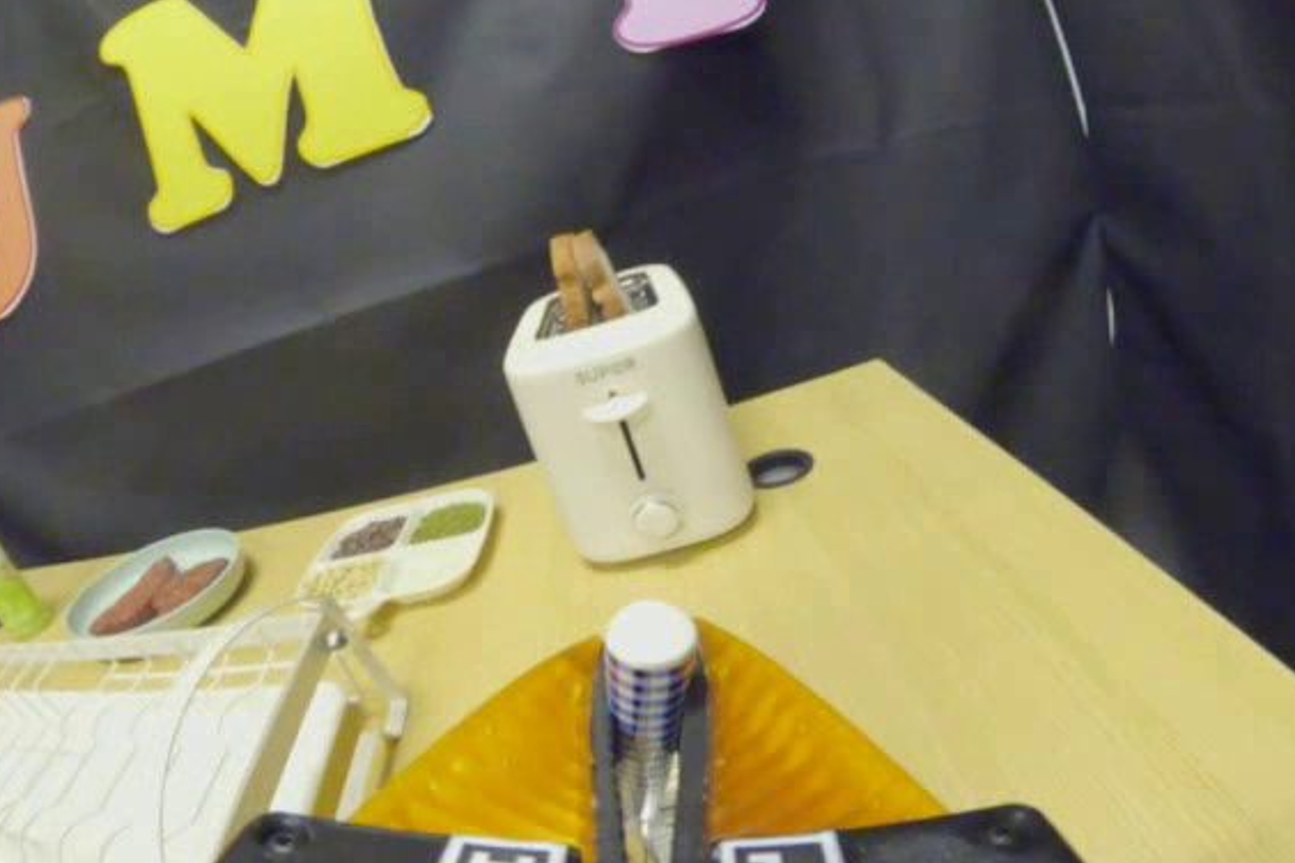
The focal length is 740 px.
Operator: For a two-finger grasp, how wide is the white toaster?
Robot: Close to 5 in.
